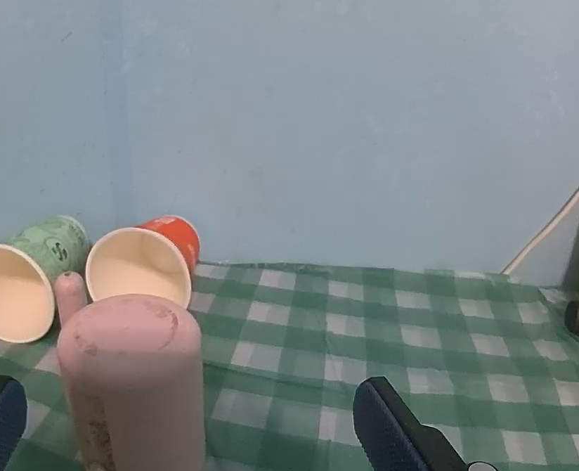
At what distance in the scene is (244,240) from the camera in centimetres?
44.3

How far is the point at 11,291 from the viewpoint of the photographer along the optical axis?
1.062 feet

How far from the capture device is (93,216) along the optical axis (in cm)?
42.9

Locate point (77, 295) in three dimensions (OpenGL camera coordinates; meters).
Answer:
(-0.117, -0.033, -0.219)

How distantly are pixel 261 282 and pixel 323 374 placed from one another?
0.137 m

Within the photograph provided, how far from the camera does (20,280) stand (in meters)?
0.335

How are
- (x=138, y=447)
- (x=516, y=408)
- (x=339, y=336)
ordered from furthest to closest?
(x=339, y=336)
(x=516, y=408)
(x=138, y=447)

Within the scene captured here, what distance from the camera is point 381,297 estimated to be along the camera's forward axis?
0.417 meters

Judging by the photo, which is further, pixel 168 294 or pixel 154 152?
pixel 154 152

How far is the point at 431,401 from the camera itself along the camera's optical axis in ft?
0.945

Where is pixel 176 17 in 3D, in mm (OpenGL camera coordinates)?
(-94, 201, -353)

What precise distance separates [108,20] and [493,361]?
0.458 m

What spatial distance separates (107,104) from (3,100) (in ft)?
0.405

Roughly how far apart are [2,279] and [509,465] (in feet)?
1.391

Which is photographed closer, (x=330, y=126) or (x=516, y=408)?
(x=516, y=408)

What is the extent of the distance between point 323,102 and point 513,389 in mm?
294

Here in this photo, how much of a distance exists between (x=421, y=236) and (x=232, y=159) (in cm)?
20.9

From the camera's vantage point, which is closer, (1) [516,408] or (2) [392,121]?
(1) [516,408]

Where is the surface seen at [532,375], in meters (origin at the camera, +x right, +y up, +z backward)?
(0.213, -0.110, -0.316)

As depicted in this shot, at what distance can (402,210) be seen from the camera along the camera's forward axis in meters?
0.431

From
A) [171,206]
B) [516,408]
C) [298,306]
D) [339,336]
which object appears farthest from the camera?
[171,206]

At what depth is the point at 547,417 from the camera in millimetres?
272

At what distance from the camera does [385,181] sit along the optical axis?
1.375 feet
